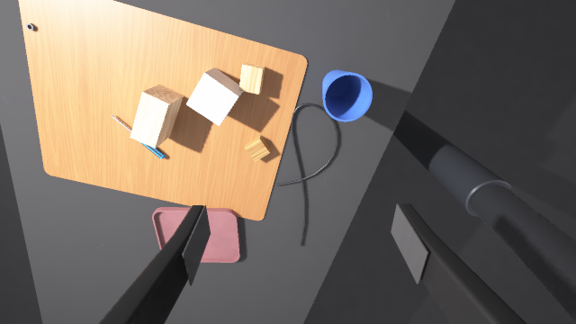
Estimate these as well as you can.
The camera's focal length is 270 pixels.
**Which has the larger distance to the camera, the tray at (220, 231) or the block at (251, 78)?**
The tray

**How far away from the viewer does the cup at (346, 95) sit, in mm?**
452 millimetres

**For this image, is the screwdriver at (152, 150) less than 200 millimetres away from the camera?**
No

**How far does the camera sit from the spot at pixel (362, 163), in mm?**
527 millimetres

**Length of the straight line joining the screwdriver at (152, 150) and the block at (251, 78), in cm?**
23.8 centimetres

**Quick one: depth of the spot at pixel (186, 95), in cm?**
47.0 centimetres

